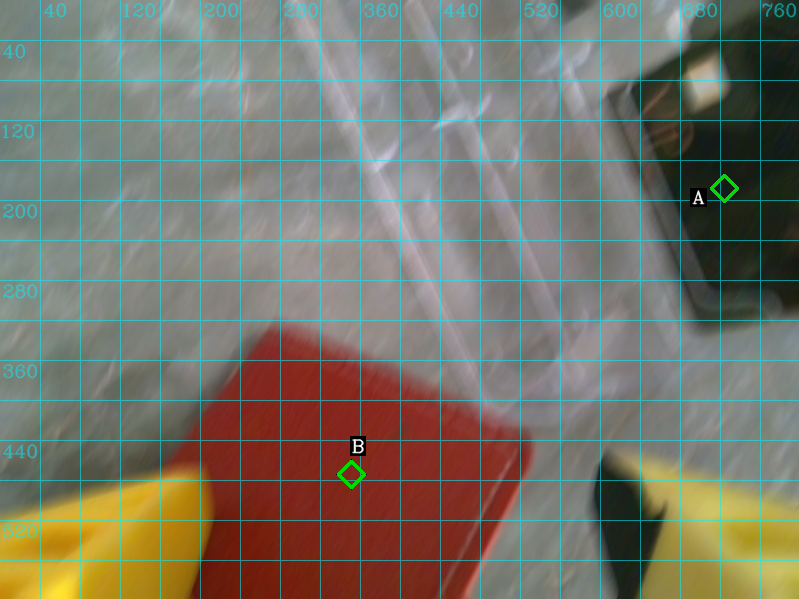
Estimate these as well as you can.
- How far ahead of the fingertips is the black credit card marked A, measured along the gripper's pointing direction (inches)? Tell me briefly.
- About 2.8 inches, forward only.
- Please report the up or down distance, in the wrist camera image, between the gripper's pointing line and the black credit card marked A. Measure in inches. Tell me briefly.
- A correction of 1.6 inches up.
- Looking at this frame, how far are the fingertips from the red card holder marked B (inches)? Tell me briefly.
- 0.4 inches in a straight line.
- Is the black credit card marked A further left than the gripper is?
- no
